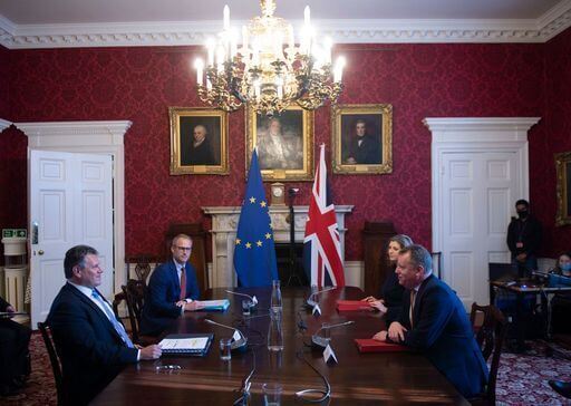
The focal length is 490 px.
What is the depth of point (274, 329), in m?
2.48
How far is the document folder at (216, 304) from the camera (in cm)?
356.0
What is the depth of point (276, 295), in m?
2.80
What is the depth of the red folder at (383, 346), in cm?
247.1
